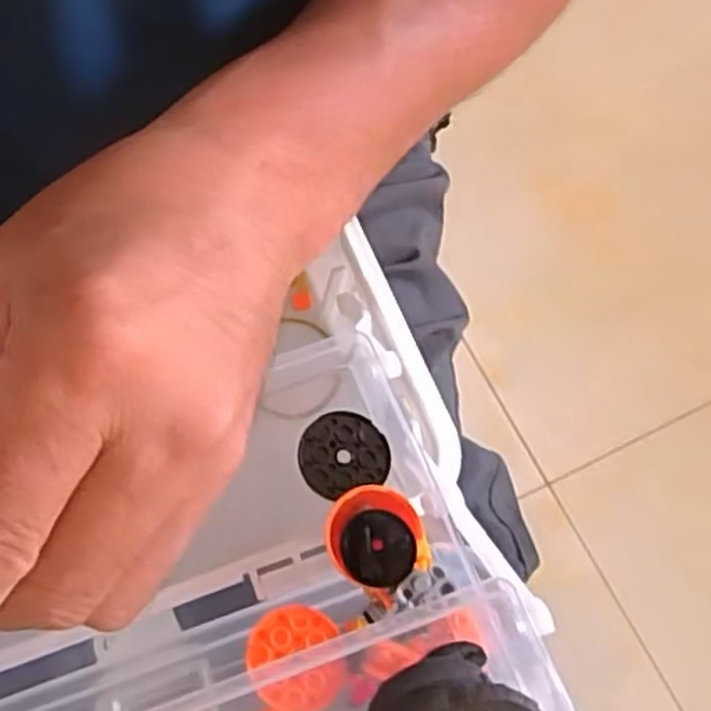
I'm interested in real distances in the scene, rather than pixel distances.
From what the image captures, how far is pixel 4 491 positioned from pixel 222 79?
0.430ft

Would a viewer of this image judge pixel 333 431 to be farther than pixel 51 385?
Yes

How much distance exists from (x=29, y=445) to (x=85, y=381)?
0.058ft

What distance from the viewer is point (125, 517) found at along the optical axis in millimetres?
170

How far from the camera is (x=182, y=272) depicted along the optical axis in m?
0.180

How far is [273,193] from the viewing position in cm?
21.5

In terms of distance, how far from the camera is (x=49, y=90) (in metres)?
0.232

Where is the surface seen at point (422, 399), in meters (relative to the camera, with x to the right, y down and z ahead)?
(0.021, 0.015, 0.292)

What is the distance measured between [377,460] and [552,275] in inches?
27.57

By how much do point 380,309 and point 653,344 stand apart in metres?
0.720

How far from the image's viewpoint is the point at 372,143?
244 mm

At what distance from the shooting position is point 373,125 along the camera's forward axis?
0.242 meters

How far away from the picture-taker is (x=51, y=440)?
15.3 cm

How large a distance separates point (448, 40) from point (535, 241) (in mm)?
700

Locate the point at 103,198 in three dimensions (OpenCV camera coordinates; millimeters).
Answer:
(-63, -39, 185)

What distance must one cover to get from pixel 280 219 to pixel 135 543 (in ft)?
0.318

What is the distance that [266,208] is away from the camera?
213 millimetres

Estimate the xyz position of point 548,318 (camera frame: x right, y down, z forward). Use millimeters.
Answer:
(197, -43, 907)

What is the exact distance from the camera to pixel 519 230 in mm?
930
